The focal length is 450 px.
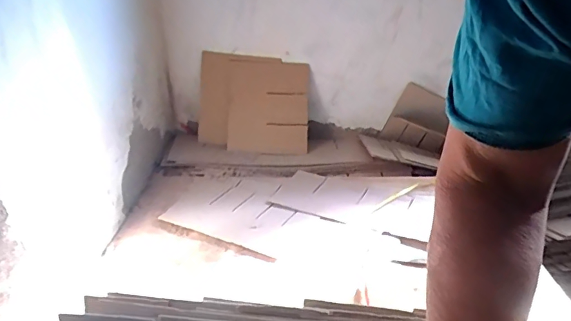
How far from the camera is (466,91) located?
293mm

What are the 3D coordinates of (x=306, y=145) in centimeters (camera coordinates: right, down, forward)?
(5.2, -3.8, 112.4)

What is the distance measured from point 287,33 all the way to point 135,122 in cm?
42.8

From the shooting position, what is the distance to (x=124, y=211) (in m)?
0.887

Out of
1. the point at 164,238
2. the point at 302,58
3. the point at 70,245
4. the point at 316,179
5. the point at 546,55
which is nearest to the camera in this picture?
the point at 546,55

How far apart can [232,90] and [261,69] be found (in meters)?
0.089

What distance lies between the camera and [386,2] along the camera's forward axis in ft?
3.498

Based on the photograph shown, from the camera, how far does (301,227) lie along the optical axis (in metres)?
0.832

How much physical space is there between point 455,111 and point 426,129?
895mm

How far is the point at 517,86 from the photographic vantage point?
259mm

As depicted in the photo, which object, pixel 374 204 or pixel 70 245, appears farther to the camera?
pixel 374 204

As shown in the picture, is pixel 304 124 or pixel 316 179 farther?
pixel 304 124

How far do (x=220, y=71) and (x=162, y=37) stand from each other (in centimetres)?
15.8

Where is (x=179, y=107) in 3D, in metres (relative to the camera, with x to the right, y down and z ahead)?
(-0.274, -0.136, 1.166)

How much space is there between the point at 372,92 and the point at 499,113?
88.7 cm

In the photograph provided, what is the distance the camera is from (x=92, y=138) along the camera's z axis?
2.478 ft

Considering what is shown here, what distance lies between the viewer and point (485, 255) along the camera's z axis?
1.018 ft

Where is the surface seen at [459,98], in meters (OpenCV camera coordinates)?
(0.117, -0.042, 0.303)

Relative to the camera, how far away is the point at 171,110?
1.132 metres

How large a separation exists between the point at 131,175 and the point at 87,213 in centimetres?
16.4

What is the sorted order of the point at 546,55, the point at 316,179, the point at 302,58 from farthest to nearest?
the point at 302,58 > the point at 316,179 > the point at 546,55

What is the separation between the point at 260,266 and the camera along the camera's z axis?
0.760 metres

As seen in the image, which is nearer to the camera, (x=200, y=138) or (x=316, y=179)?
(x=316, y=179)
